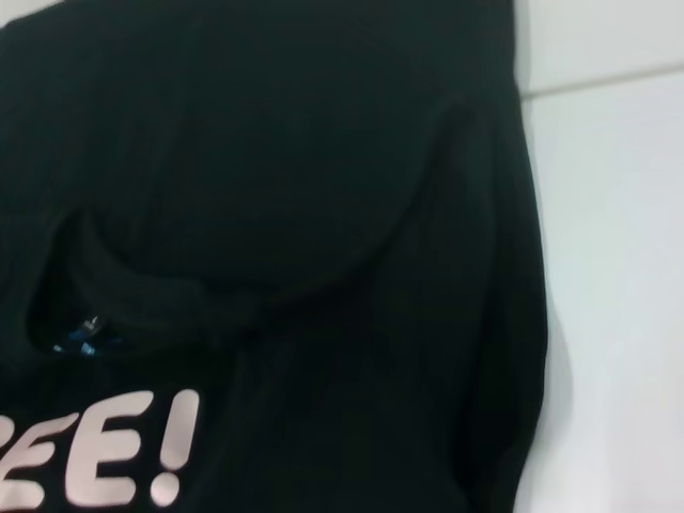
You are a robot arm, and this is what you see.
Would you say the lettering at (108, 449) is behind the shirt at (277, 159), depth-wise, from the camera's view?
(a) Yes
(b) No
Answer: (b)
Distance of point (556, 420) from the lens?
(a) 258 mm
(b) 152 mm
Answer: (a)
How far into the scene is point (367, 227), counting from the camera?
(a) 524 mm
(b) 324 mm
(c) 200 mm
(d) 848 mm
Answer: (b)
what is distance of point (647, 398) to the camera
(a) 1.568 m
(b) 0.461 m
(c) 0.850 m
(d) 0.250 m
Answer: (d)
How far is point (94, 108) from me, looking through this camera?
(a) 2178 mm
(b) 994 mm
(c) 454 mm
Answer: (c)
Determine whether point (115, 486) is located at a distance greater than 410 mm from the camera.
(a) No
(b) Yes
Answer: (a)
